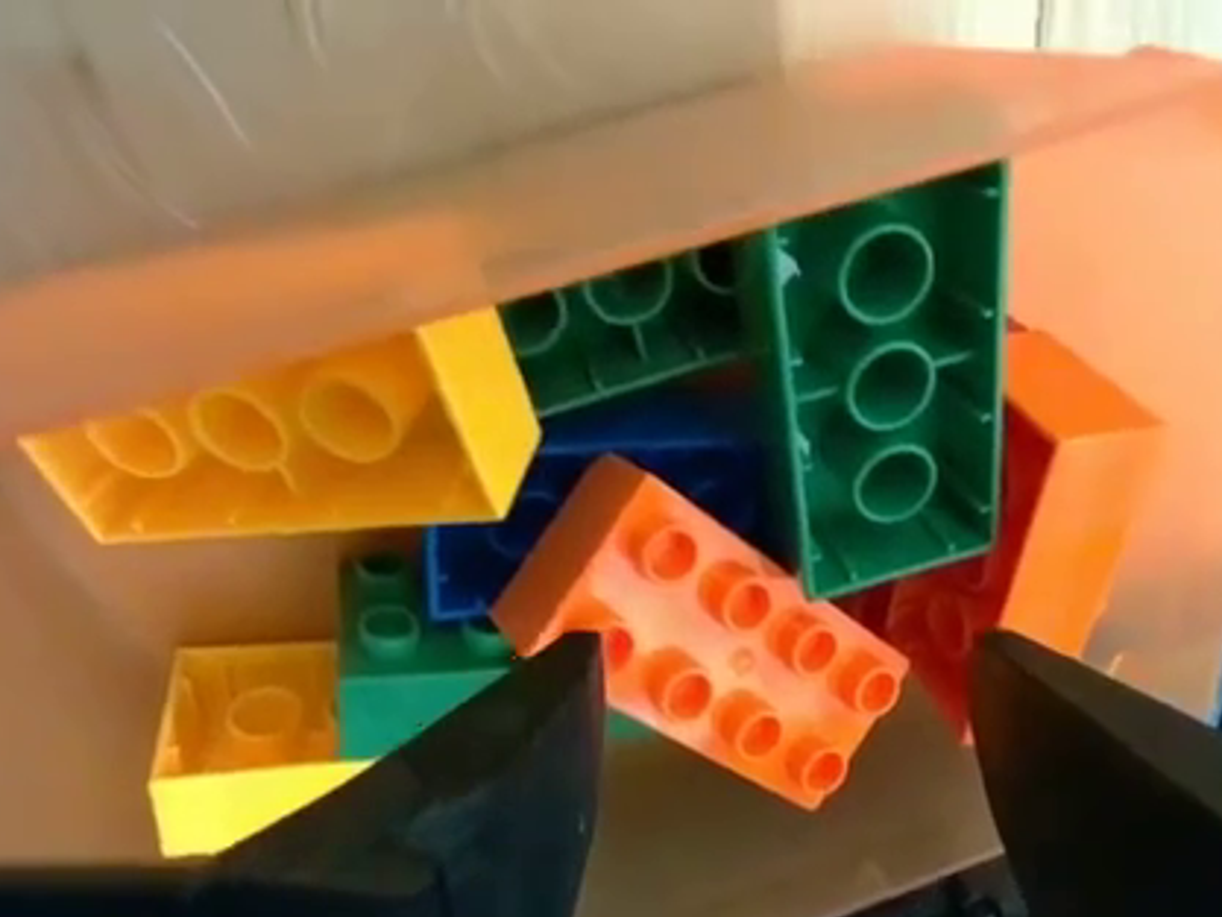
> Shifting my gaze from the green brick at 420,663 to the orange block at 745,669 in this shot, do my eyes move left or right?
right
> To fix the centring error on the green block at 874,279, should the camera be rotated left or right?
right
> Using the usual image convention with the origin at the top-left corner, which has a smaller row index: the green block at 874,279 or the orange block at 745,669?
the green block
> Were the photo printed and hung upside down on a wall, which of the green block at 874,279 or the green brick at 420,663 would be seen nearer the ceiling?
the green brick
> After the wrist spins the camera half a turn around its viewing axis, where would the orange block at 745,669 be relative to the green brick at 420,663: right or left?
left
